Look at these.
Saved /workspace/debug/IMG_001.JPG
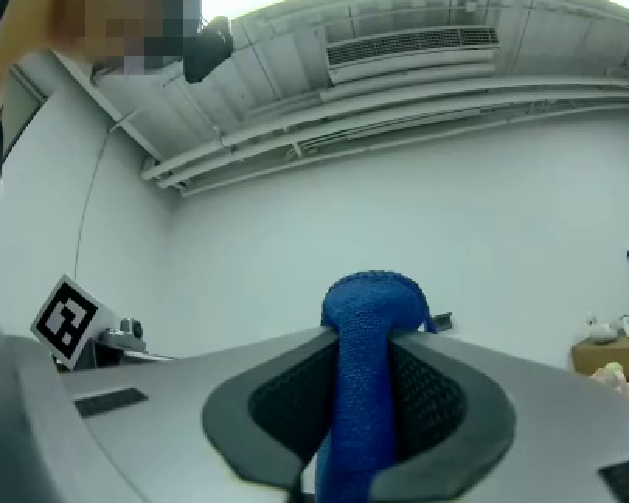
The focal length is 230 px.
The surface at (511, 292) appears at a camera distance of 3.9 feet.
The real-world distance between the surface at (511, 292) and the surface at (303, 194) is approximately 5.7 feet.
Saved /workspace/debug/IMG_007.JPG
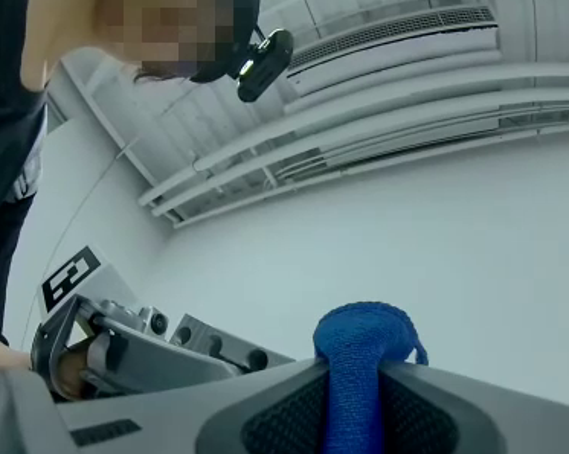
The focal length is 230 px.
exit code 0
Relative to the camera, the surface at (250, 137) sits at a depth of 5.3 feet.
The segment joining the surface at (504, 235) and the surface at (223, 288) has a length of 5.2 feet.
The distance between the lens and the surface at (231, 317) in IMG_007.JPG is 4.2 feet.
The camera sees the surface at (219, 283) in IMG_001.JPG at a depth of 6.4 feet.
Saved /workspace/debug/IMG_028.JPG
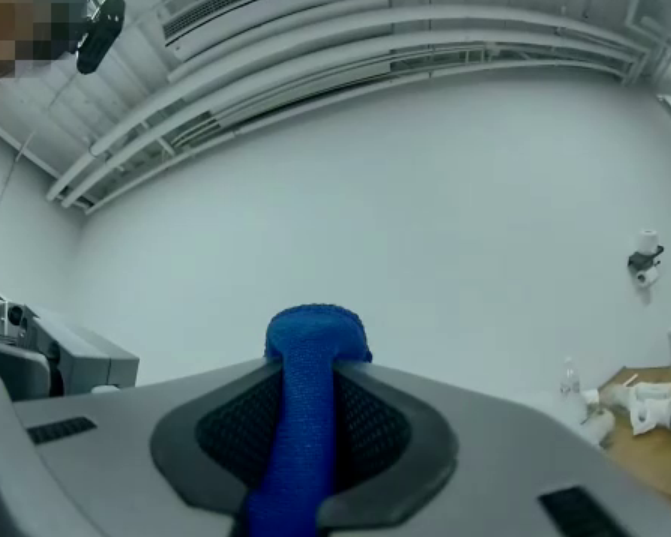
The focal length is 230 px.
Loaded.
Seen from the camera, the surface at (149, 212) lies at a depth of 4.4 feet.
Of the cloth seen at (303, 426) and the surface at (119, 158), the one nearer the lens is the cloth seen at (303, 426).
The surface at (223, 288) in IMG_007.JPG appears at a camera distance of 4.9 feet.
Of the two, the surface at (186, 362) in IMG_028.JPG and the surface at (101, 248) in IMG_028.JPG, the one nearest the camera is the surface at (186, 362) in IMG_028.JPG.
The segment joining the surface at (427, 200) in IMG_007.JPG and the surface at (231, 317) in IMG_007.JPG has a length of 4.2 feet.
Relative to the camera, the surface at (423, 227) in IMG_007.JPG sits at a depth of 3.2 feet.
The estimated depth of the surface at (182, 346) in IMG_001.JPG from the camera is 6.2 feet.
